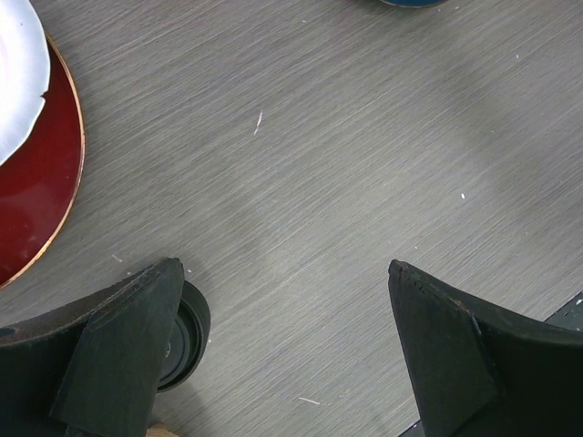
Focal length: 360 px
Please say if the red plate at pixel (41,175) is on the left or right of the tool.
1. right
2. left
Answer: 2
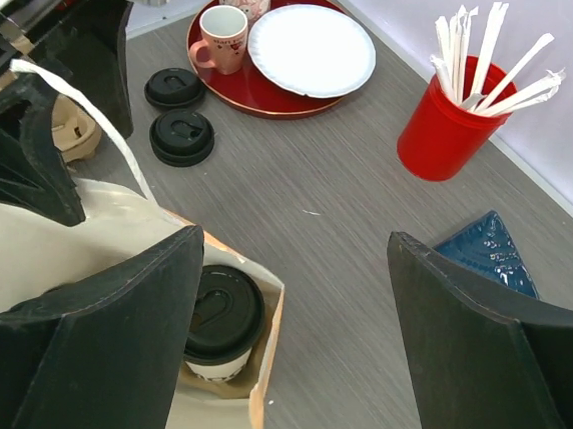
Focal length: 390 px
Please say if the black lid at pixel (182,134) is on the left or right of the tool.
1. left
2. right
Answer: 1
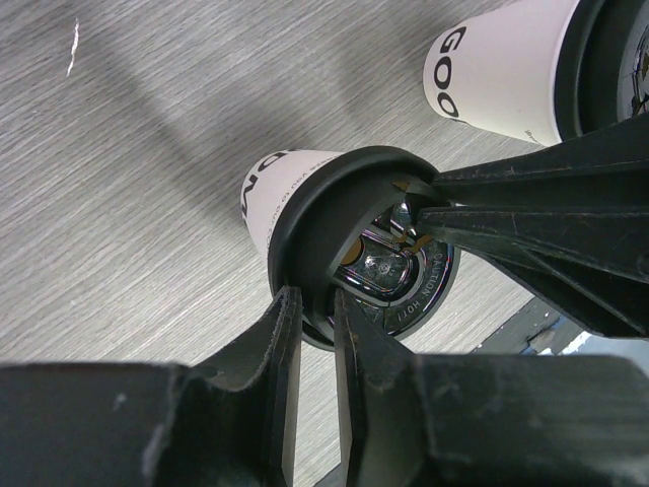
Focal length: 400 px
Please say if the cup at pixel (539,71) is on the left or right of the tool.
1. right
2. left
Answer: 1
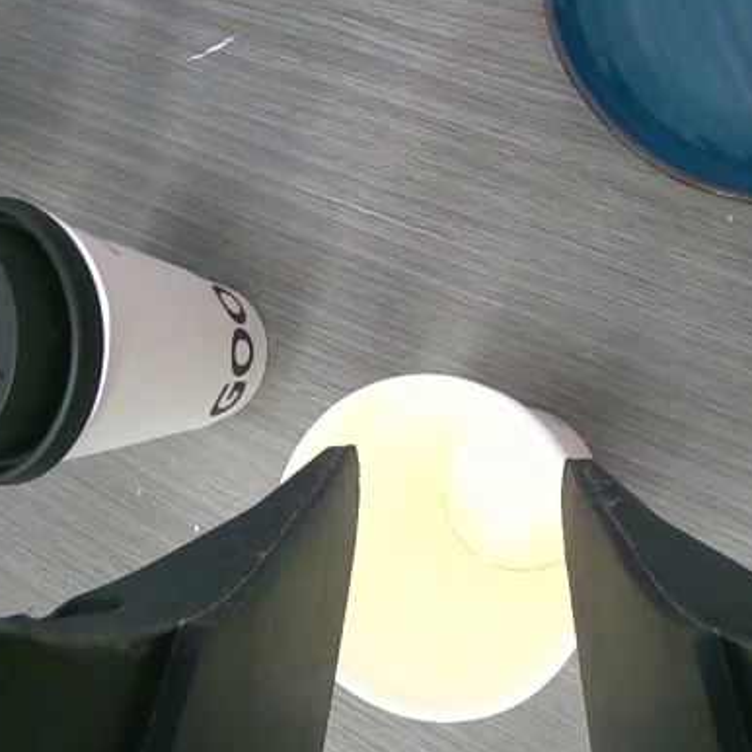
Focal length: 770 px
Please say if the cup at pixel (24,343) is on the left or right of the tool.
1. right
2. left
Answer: 2
